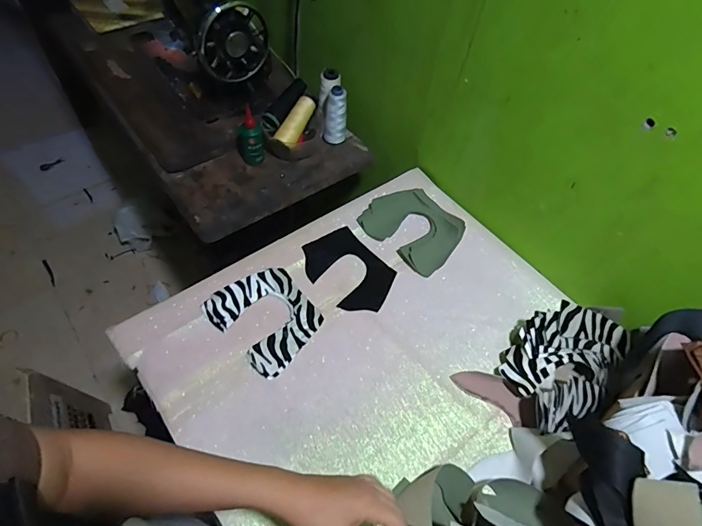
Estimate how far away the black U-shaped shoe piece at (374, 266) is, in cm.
70.2
